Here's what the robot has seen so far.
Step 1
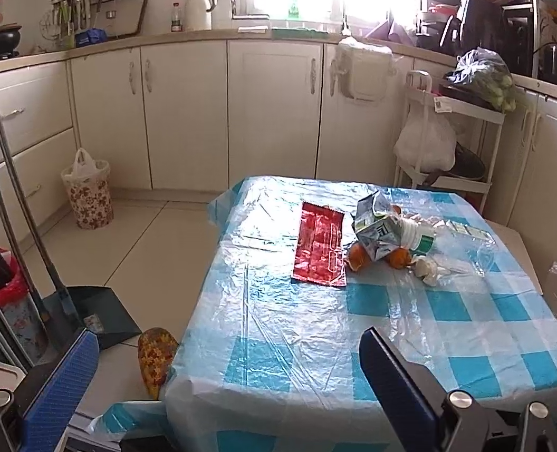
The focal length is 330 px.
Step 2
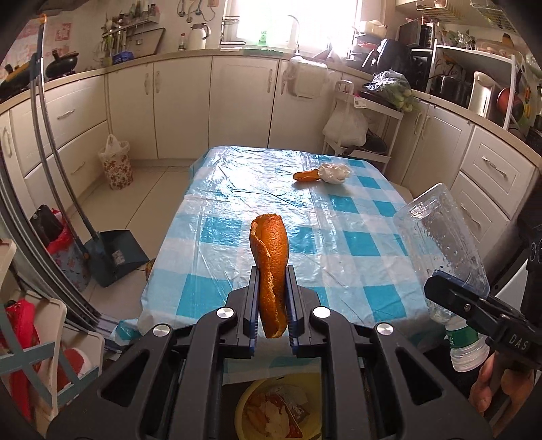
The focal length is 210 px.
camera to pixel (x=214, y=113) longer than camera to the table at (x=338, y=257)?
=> yes
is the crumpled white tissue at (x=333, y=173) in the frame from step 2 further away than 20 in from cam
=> no
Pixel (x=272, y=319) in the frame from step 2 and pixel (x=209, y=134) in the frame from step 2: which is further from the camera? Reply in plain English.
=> It's pixel (x=209, y=134) in the frame from step 2.
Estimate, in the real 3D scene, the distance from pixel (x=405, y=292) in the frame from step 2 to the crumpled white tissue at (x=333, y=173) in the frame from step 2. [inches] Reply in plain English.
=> Best guess: 11.5 in.
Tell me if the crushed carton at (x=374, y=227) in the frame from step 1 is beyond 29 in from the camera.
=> no
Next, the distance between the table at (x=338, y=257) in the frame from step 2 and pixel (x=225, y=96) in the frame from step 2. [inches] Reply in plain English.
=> The distance is about 43.8 in.
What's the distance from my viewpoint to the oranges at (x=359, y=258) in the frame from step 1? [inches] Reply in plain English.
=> It's about 16.2 in away.
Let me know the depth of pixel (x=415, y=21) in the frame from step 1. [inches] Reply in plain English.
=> About 56.1 in from the camera.
